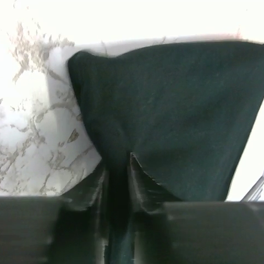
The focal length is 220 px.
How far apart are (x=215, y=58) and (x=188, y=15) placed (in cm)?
5.4

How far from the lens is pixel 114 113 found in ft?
0.465

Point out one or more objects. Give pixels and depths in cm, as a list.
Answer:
- black t-shirt (178, 93): 18.6 cm

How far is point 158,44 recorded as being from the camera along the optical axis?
163mm

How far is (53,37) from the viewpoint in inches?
4.09

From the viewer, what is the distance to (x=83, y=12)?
0.368ft

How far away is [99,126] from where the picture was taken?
134mm

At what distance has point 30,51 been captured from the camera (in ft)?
0.320

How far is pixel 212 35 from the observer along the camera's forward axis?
21.9 centimetres

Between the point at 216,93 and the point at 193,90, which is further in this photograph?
the point at 216,93

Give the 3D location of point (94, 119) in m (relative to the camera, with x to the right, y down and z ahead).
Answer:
(-0.023, -0.007, 0.131)

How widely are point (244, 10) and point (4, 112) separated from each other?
0.942 feet

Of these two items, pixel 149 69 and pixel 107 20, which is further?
pixel 149 69

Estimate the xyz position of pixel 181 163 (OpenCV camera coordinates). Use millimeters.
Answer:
(50, 31, 220)

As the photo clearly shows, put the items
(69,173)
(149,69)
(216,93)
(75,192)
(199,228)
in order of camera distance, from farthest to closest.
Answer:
(216,93)
(149,69)
(69,173)
(75,192)
(199,228)

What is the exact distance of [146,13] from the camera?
0.476 feet

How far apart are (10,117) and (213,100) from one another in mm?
198

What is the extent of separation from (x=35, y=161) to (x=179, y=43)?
5.62 inches
